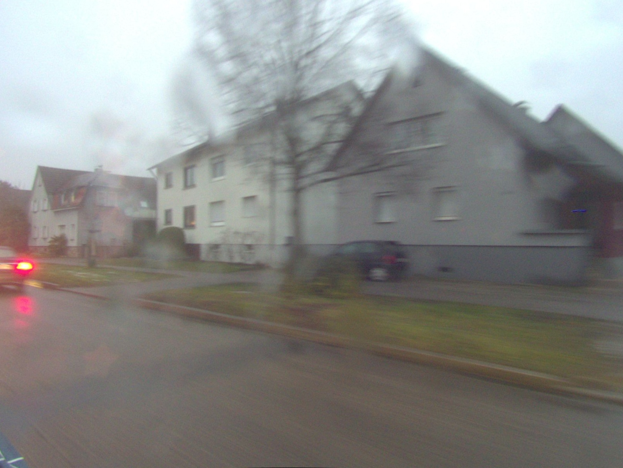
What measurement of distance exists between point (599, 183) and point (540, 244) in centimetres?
571

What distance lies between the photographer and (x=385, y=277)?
13166 mm

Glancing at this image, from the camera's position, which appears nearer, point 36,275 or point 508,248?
point 36,275

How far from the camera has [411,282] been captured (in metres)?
13.2

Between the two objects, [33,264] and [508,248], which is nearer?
[33,264]

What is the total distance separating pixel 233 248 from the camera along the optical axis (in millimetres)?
22368

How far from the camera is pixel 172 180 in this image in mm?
28816

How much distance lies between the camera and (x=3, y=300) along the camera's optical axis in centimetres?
1012

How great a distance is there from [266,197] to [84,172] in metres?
34.3

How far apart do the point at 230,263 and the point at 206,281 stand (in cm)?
799

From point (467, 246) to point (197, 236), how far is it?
1762 cm

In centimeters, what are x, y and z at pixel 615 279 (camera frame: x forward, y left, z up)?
(1398, -1045, -152)

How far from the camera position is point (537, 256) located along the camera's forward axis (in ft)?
41.5

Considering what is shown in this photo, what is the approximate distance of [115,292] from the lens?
1136 centimetres

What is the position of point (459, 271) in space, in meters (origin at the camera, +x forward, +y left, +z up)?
(14.08, -5.23, -1.28)

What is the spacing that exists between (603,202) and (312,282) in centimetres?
1182

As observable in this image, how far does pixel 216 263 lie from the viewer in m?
22.1

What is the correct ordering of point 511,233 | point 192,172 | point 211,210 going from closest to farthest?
point 511,233 → point 211,210 → point 192,172

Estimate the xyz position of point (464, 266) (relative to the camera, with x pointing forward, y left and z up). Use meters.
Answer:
(13.98, -5.38, -1.10)

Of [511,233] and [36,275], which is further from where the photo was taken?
[511,233]

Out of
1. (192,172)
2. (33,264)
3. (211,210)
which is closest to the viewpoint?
(33,264)

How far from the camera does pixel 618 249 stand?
15069 millimetres

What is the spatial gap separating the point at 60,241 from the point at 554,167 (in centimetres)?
3907
